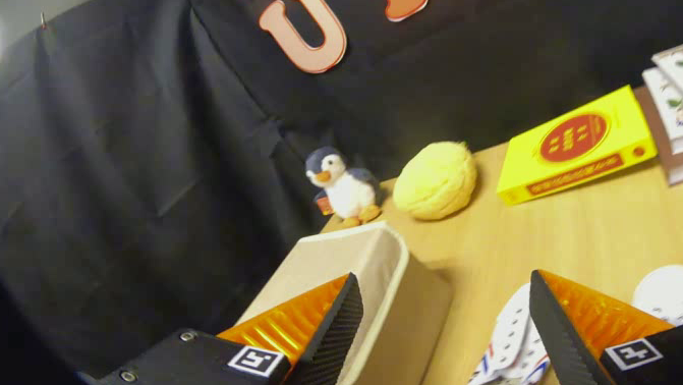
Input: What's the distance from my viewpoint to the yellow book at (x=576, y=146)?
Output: 44.0 centimeters
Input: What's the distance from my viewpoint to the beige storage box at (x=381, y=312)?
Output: 31.2 centimeters
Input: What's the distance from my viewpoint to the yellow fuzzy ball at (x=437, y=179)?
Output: 57.9 centimeters
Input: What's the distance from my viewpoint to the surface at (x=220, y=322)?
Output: 103.4 centimeters
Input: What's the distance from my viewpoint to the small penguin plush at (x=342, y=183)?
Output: 78.6 centimeters
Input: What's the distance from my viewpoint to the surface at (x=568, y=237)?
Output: 39.4 centimeters
